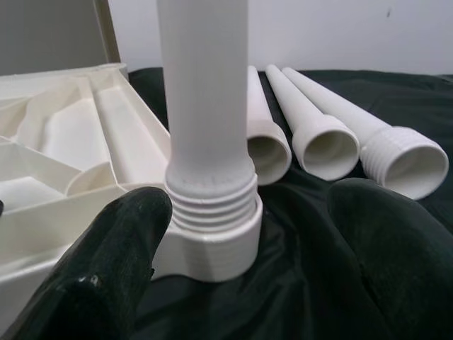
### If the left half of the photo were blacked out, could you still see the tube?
yes

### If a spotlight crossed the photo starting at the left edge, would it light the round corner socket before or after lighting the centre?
after

